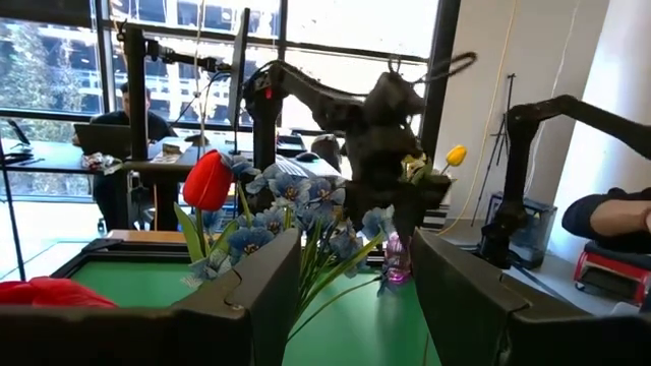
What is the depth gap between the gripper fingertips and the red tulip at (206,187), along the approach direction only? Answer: ~0.134 m
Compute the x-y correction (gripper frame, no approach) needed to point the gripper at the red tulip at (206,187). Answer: 0.101 m left, then 0.030 m down
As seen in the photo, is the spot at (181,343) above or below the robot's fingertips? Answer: below
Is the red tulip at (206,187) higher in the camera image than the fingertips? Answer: yes
